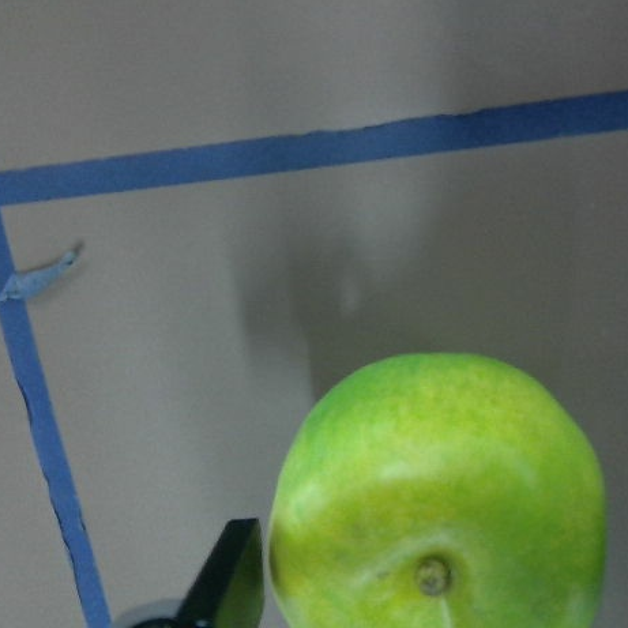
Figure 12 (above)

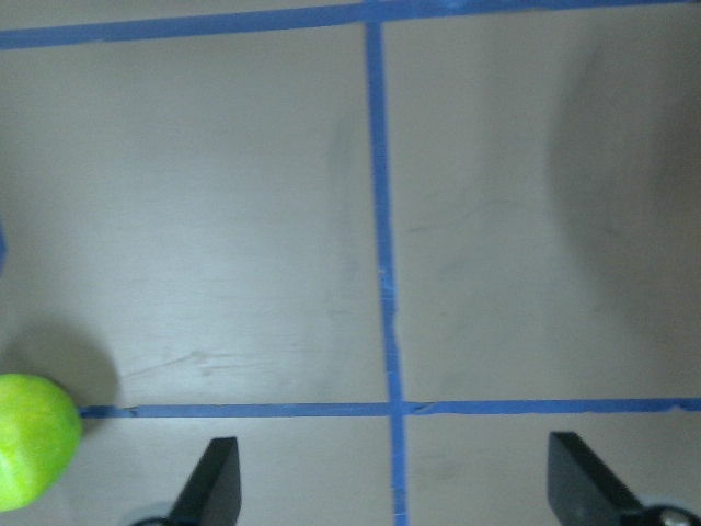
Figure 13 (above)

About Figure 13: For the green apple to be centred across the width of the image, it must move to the right.
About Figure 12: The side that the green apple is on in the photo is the right.
